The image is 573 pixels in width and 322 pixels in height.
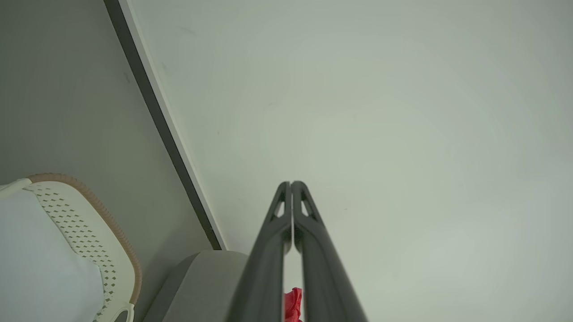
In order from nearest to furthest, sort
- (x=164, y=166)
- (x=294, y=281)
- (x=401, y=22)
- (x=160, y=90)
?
(x=401, y=22)
(x=160, y=90)
(x=164, y=166)
(x=294, y=281)

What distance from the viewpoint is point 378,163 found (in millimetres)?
702

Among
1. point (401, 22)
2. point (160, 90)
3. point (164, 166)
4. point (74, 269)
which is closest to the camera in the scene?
point (74, 269)

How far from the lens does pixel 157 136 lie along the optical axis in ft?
2.29

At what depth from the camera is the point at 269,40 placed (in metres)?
0.54

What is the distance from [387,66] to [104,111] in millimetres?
713

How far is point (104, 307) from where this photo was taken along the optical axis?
391 millimetres

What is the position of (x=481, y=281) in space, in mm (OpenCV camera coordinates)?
(913, 526, 980)

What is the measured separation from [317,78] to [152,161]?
21.76 inches

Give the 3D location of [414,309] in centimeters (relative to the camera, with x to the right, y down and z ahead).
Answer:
(69.2, 76.0, 115.8)

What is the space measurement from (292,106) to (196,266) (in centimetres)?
56.3

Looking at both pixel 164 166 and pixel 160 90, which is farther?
pixel 164 166

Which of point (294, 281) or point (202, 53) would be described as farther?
point (294, 281)

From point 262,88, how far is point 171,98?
27.8 centimetres

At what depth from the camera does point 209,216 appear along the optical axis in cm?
89.0

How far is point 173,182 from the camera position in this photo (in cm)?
76.3

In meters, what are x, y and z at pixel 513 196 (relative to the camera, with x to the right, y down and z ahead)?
(0.763, 0.088, 0.705)

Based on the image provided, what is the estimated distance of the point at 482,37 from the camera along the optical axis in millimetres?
486

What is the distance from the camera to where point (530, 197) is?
2.295ft

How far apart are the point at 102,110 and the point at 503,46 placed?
0.97 meters

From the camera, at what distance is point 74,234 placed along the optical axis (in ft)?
1.26

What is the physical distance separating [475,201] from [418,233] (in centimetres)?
22.4

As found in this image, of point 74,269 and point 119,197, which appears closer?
point 74,269
